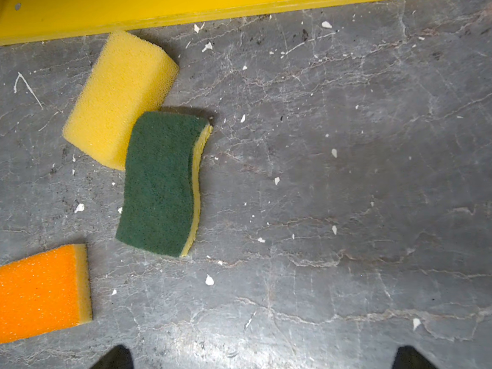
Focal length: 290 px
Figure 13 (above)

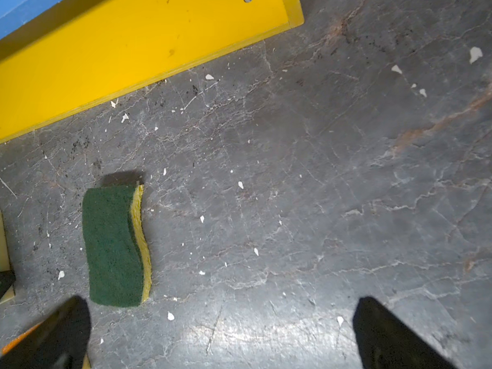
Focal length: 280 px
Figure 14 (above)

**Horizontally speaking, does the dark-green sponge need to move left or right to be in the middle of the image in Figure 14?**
right

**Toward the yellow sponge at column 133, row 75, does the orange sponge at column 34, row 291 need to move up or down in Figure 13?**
up

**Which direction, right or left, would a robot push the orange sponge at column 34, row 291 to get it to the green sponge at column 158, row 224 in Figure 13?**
right

